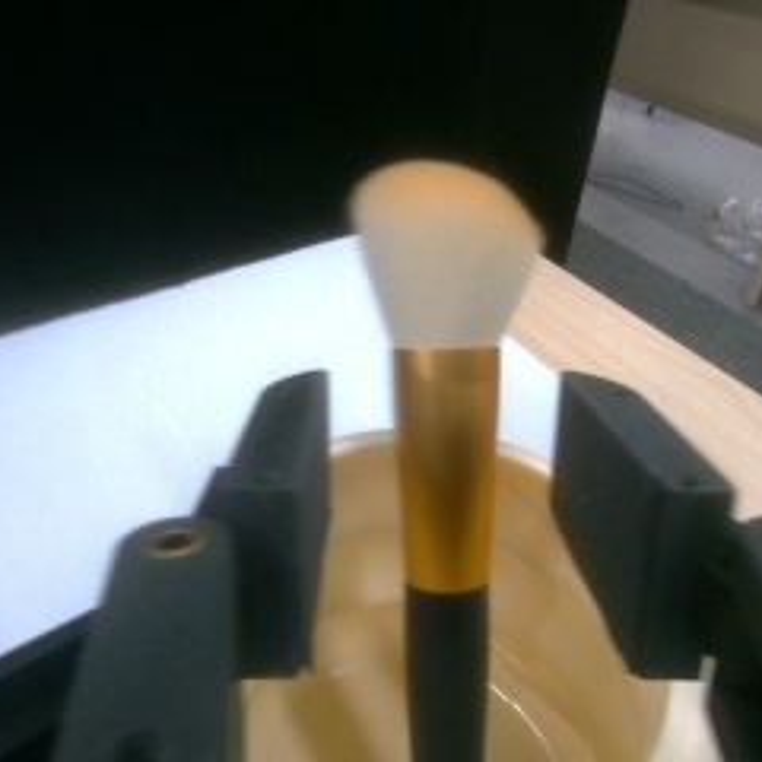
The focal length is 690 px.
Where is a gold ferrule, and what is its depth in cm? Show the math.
Position in the image: (442, 376)
Edge pixels: (446, 350), (446, 592)
Apparent size = 592 − 350 = 242 px
Physical size ≈ 3.5 cm
Distance from the camera = focal length × physical size / apparent size = 690 × 3.5 / 242 = 10.0 cm
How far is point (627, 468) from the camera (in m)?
0.080
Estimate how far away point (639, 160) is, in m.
2.220
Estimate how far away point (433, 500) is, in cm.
9.6
